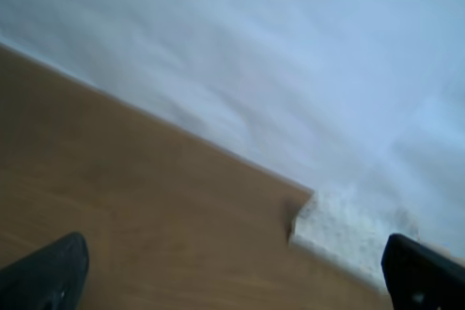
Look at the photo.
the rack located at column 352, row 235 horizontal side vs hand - right
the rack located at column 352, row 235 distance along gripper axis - 28 centimetres
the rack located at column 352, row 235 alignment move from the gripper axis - 17 centimetres right; 25 centimetres down
